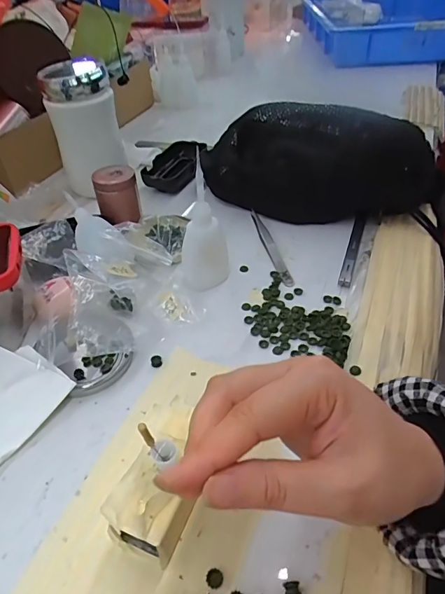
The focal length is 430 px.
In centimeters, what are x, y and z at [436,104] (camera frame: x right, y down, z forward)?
(37.5, -33.8, 75.8)

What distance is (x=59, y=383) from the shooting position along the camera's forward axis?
0.313m

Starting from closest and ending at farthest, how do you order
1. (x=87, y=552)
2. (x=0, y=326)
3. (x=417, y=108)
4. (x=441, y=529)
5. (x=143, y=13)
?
(x=441, y=529), (x=87, y=552), (x=0, y=326), (x=417, y=108), (x=143, y=13)

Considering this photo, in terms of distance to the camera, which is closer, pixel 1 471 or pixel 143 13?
pixel 1 471

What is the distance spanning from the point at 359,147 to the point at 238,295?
0.200 meters

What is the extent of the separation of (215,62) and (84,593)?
1002mm

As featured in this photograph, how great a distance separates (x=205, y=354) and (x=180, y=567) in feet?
0.488

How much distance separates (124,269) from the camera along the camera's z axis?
387mm

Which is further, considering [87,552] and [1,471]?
[1,471]

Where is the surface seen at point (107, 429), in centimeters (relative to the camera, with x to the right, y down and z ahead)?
(-7.9, 9.1, 29.7)

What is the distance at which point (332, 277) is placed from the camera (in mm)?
405

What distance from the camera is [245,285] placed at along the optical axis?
0.409 metres

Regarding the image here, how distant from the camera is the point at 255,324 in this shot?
1.201ft

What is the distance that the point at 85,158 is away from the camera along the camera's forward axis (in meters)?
0.510

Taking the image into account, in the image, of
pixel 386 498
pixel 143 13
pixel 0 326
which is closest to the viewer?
pixel 386 498

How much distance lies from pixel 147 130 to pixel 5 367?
0.542 meters

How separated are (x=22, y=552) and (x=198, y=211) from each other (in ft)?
0.877

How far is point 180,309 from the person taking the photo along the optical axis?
0.377 m

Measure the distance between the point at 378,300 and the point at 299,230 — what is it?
13.3 centimetres

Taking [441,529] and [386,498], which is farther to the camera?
[441,529]

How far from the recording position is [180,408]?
10.74 inches

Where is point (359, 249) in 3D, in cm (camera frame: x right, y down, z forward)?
(13.9, -4.9, 43.7)

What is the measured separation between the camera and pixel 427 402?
23.9 centimetres
